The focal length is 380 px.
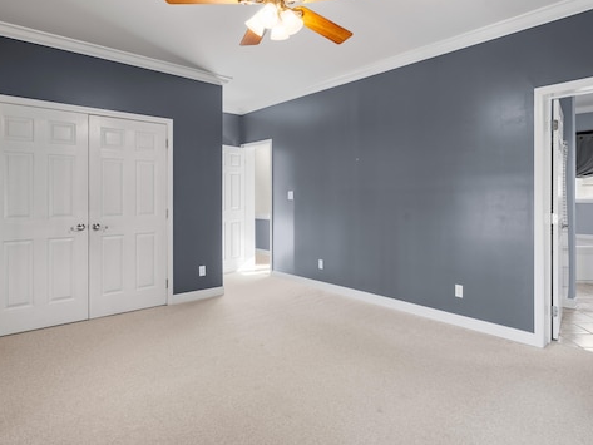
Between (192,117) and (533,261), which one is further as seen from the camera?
(192,117)

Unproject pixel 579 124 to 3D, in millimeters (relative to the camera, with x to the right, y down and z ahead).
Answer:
(5216, -1797, 6486)

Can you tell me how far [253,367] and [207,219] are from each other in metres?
2.43

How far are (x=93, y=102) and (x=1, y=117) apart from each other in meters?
0.76

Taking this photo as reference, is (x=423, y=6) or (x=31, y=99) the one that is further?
(x=31, y=99)

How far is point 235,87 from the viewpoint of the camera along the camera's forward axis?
17.1 ft

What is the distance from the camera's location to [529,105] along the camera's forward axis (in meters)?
3.03

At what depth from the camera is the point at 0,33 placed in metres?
3.48

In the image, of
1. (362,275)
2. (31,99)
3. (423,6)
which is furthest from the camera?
(362,275)

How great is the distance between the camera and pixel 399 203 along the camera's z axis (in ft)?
13.5

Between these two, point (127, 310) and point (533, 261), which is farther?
point (127, 310)

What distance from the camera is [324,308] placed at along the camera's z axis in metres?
4.26

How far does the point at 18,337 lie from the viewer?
11.7 ft

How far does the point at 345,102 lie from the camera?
15.4ft

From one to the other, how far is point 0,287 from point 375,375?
334cm

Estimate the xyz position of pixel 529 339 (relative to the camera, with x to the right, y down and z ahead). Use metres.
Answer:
(1.99, 0.99, 3.08)

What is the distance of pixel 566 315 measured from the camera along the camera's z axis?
3915mm

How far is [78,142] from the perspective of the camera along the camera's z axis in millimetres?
3882

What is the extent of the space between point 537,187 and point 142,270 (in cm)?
403

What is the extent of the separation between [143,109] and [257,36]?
6.97 feet

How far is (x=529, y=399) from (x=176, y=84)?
4.55 m

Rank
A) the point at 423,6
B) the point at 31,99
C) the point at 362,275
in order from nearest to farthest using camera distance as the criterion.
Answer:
the point at 423,6
the point at 31,99
the point at 362,275

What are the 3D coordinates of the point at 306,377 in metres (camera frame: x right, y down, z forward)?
(0.08, 1.07, 2.63)
